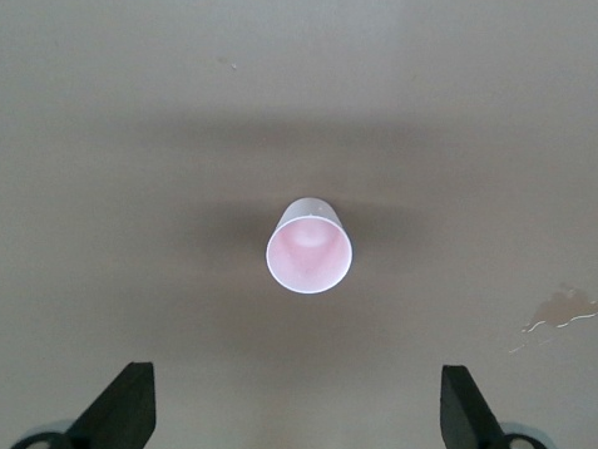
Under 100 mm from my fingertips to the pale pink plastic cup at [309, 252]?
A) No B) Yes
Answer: A
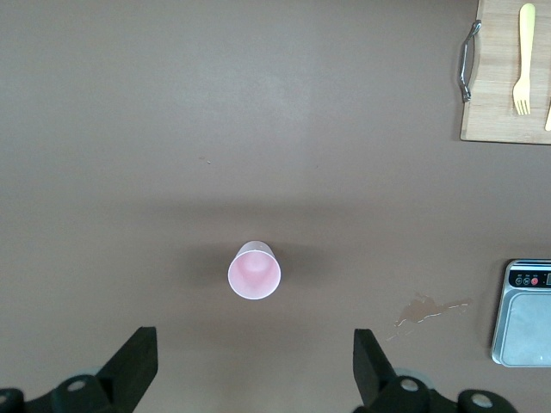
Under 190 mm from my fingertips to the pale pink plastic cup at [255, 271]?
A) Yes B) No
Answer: B
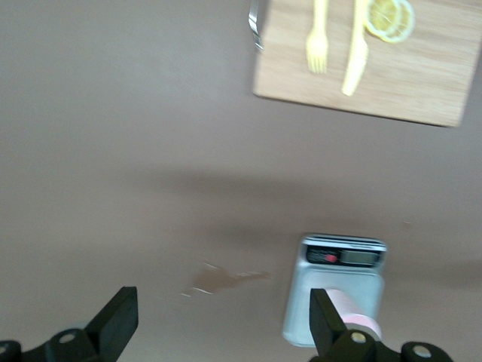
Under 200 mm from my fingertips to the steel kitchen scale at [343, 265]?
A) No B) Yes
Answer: A
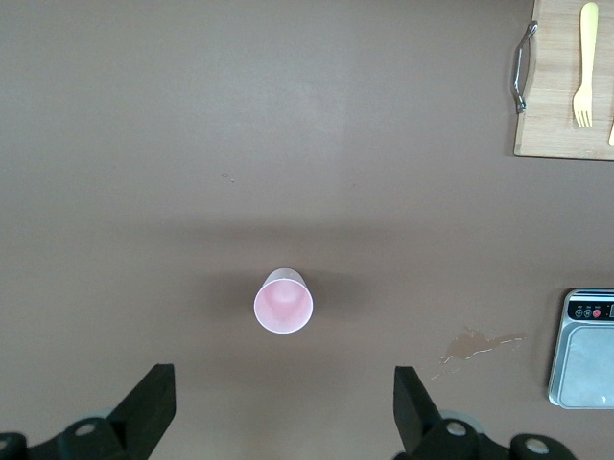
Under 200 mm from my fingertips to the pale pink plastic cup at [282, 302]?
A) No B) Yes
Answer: A
